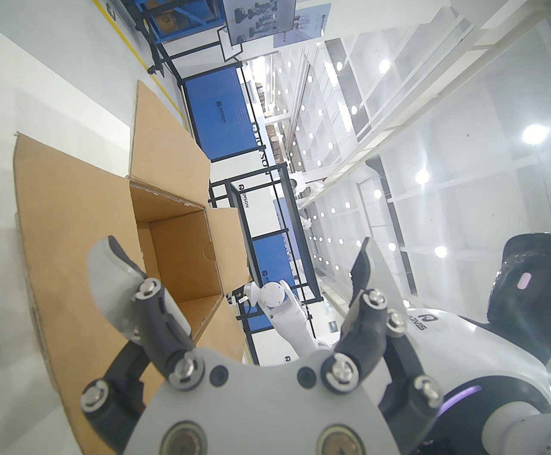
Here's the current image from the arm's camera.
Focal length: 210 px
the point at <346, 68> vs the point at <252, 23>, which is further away It would be the point at <346, 68>.
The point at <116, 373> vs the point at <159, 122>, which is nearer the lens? Closer: the point at <116, 373>
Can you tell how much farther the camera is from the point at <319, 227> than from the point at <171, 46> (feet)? Approximately 12.7 feet.
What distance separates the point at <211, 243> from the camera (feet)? I'd estimate 1.7 feet.
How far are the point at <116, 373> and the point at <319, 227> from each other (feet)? About 22.2 feet, straight-line.
